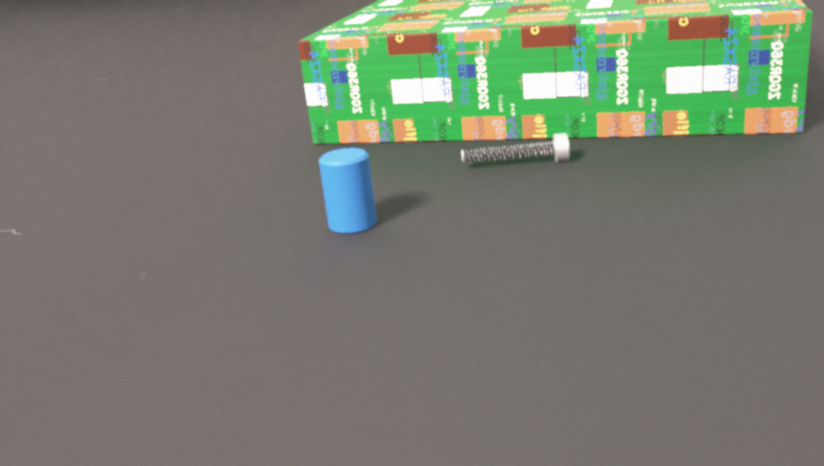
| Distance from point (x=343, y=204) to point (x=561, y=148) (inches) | 3.9 inches |
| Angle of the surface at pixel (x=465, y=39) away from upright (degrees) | 0° |
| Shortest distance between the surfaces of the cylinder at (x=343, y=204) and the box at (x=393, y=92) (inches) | 3.6 inches |
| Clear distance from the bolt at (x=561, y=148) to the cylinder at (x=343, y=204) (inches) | 2.2 inches |
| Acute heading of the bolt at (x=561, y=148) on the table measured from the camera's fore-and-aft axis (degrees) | 87° |
